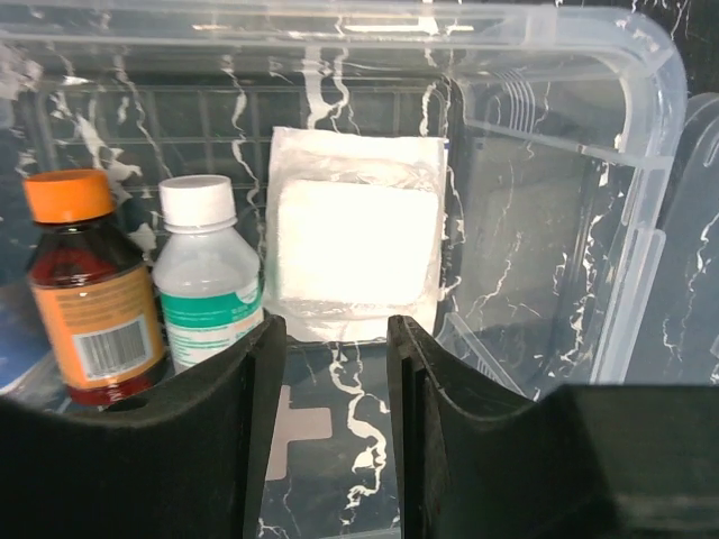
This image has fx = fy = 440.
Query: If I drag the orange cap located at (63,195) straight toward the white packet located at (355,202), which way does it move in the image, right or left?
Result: right
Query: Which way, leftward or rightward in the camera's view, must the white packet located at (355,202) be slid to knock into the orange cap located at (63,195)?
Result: leftward
